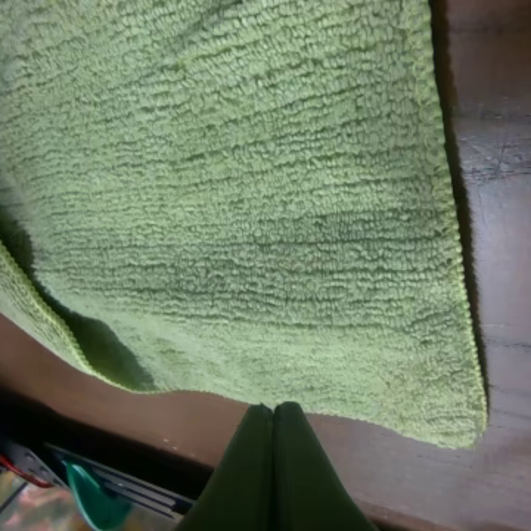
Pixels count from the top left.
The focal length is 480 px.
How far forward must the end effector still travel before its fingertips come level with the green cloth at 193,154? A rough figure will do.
5 cm
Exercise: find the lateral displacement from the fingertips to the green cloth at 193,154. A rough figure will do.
2 cm left
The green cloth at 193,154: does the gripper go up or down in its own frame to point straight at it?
up
